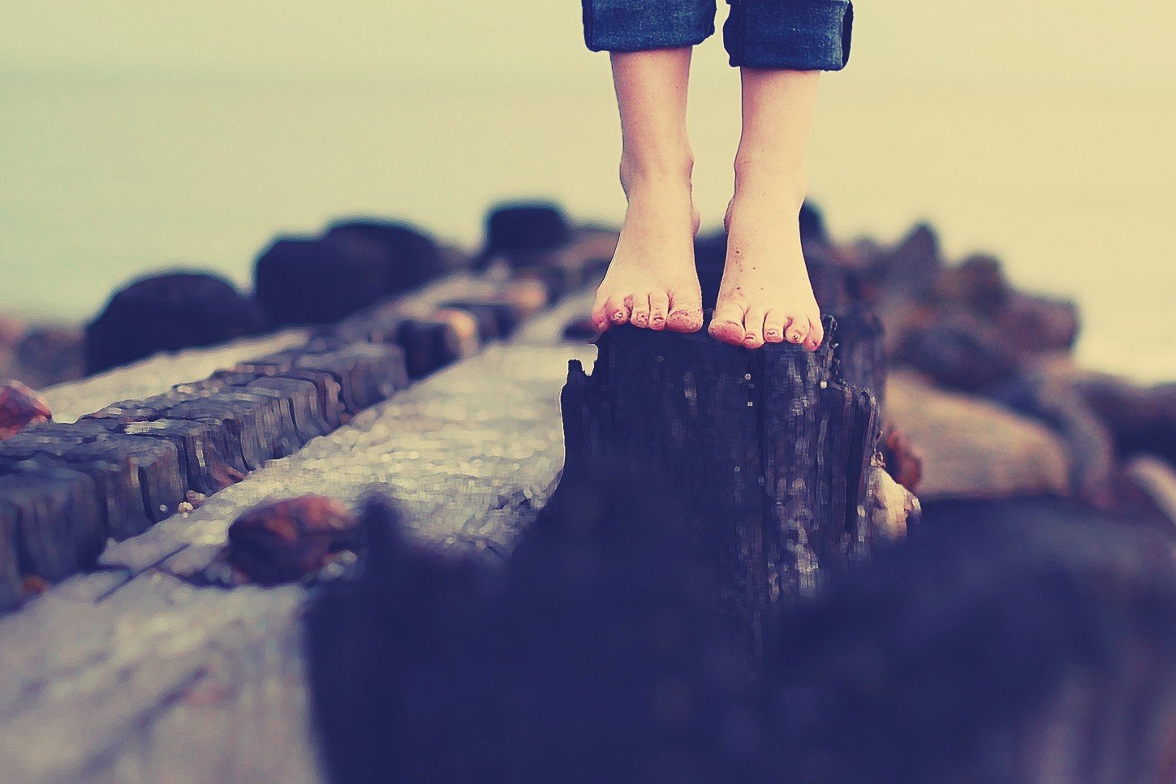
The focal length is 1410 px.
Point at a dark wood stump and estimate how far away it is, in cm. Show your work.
Position in the image: (732, 453)
Edge pixels: (573, 362), (866, 533)
Apparent span = sqrt((866 - 573)^2 + (533 - 362)^2) = 339 px
Actual span ≈ 27.1 cm
Distance from the camera = focal length * actual span / apparent span = 1410 * 27.1 / 339 = 112.7 cm
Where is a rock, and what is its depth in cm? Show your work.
Position in the image: (168, 318)
Edge pixels: (85, 337), (254, 303)
Apparent span = sqrt((254 - 85)^2 + (337 - 303)^2) = 172 px
Actual span ≈ 24.4 cm
Distance from the camera = focal length * actual span / apparent span = 1410 * 24.4 / 172 = 200.0 cm
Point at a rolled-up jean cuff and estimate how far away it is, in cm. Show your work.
Position in the image: (648, 11)
Edge pixels: (583, 18), (717, 6)
Apparent span = sqrt((717 - 583)^2 + (18 - 6)^2) = 135 px
Actual span ≈ 12.1 cm
Distance from the camera = focal length * actual span / apparent span = 1410 * 12.1 / 135 = 126.4 cm
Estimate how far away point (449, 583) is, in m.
0.951
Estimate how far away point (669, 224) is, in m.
1.295
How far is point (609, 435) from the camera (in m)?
1.150
